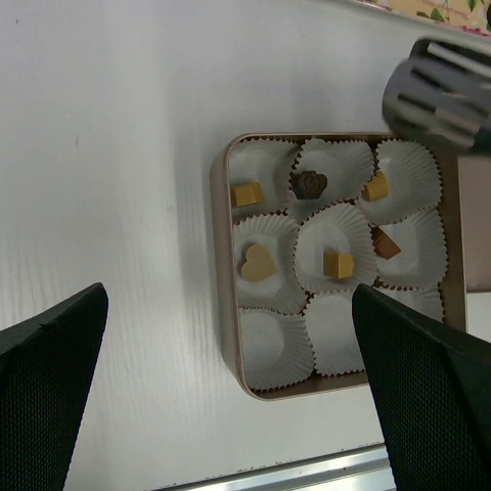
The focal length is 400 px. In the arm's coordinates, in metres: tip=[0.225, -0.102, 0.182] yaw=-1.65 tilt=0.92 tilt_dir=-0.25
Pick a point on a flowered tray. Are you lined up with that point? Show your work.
Flowered tray: pixel (465, 15)
Where the gripper would land if it went straight down: (183, 277)
Gap right in the image ≈ 0.254 m
Gap up in the image ≈ 0.238 m
Image right, in the arm's axes = (cos(yaw), sin(yaw)) = (cos(-1.65), sin(-1.65)) = (-0.079, -0.997)
Image up, in the arm's axes = (-sin(yaw), cos(yaw)) = (0.997, -0.079)
Move = gap right * image right + gap up * image up = 0.254 * (-0.079, -0.997) + 0.238 * (0.997, -0.079) = (0.217, -0.272) m
New position = tip + move = (0.225, -0.102) + (0.217, -0.272) = (0.442, -0.374) m
Distance to move = sqrt(0.217^2 + (-0.272)^2) = 0.348 m
Lined up (within 0.02 m)? 0.348 >= 0.02, so no
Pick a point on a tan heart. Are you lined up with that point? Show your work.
Tan heart: pixel (259, 266)
Where the gripper would land if it went straight down: (183, 277)
Gap right in the image ≈ 0.057 m
Gap up in the image ≈ 0.008 m
Image right, in the arm's axes = (cos(yaw), sin(yaw)) = (cos(-1.65), sin(-1.65)) = (-0.079, -0.997)
Image up, in the arm's axes = (-sin(yaw), cos(yaw)) = (0.997, -0.079)
Move = gap right * image right + gap up * image up = 0.057 * (-0.079, -0.997) + 0.008 * (0.997, -0.079) = (0.003, -0.057) m
New position = tip + move = (0.225, -0.102) + (0.003, -0.057) = (0.228, -0.159) m
Distance to move = sqrt(0.003^2 + (-0.057)^2) = 0.057 m
Lined up (within 0.02 m)? 0.057 >= 0.02, so no
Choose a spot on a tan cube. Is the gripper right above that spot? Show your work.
Tan cube: pixel (338, 263)
Where the gripper would land if it went straight down: (183, 277)
Gap right in the image ≈ 0.118 m
Gap up in the image ≈ 0.011 m
Image right, in the arm's axes = (cos(yaw), sin(yaw)) = (cos(-1.65), sin(-1.65)) = (-0.079, -0.997)
Image up, in the arm's axes = (-sin(yaw), cos(yaw)) = (0.997, -0.079)
Move = gap right * image right + gap up * image up = 0.118 * (-0.079, -0.997) + 0.011 * (0.997, -0.079) = (0.002, -0.119) m
New position = tip + move = (0.225, -0.102) + (0.002, -0.119) = (0.227, -0.221) m
Distance to move = sqrt(0.002^2 + (-0.119)^2) = 0.119 m
Lined up (within 0.02 m)? 0.119 >= 0.02, so no
